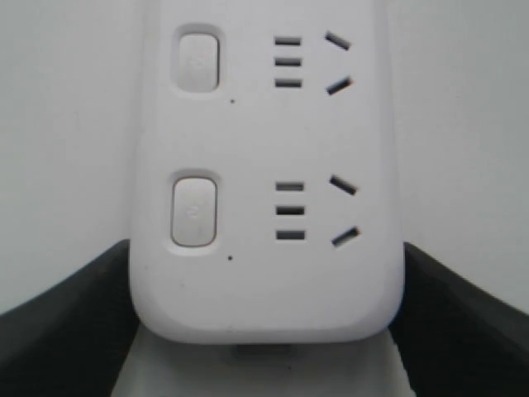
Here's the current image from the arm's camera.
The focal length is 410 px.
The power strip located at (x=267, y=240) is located 3cm from the end effector's fingertips.
